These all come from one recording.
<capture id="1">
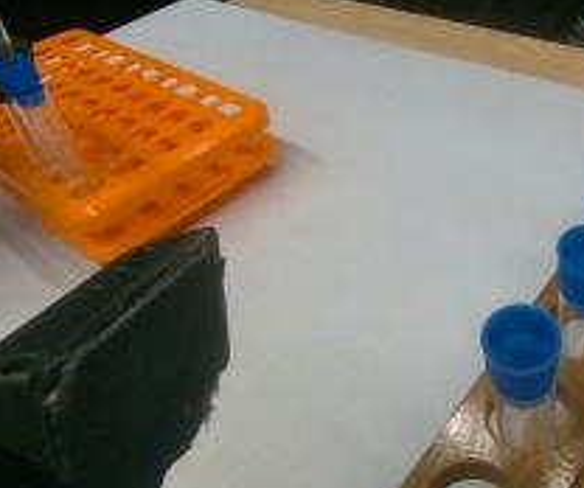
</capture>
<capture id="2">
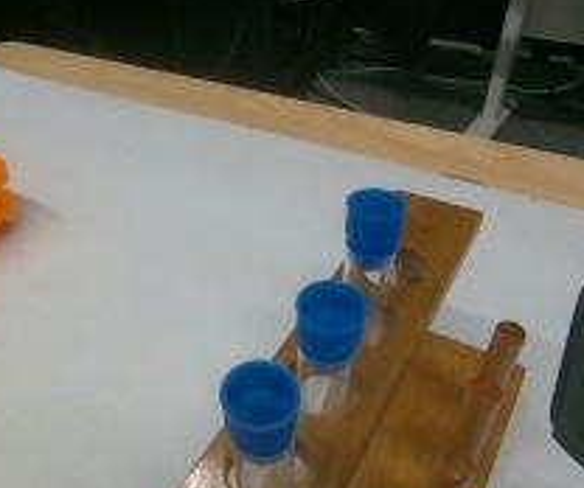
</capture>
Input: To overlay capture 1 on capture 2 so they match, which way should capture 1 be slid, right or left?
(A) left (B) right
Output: (A) left
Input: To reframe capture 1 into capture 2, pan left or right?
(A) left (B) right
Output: (B) right
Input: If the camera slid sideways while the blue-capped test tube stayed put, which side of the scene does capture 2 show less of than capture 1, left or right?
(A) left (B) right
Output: (A) left
